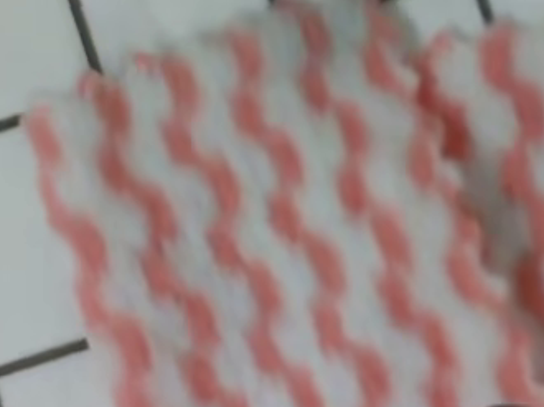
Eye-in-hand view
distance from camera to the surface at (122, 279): 23.1 centimeters.
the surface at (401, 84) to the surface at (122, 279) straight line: 7.8 centimeters.
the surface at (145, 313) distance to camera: 23.1 centimeters.
